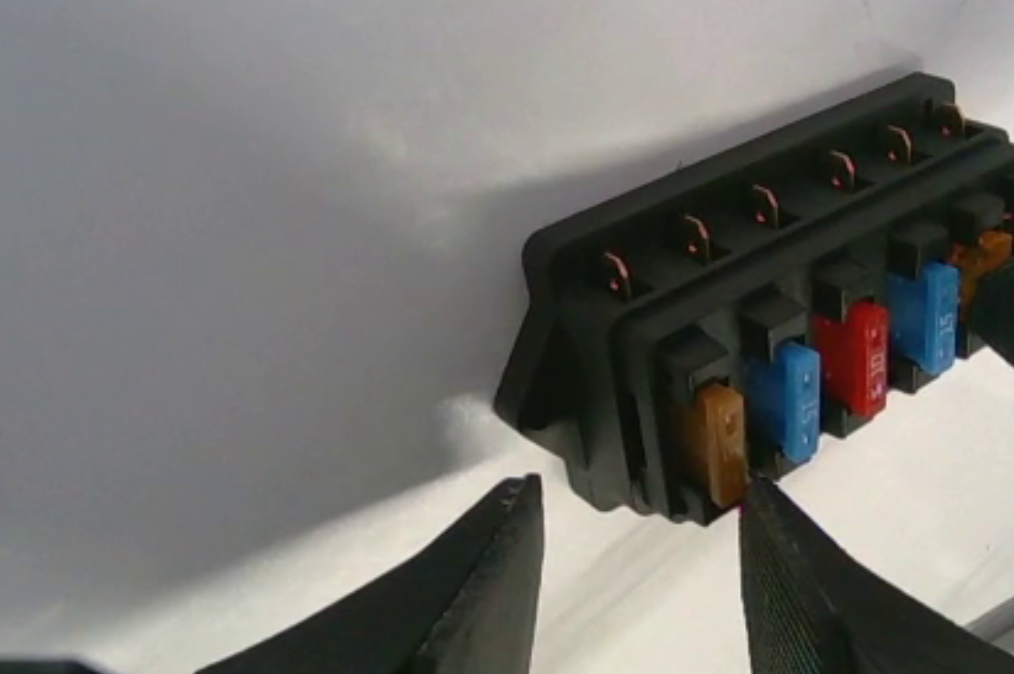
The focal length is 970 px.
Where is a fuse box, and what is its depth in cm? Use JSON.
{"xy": [729, 316], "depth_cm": 14.5}
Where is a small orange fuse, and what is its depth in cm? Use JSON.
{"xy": [707, 426], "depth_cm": 14.1}
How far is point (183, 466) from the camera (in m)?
0.13
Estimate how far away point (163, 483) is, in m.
0.13
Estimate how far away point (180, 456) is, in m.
0.13
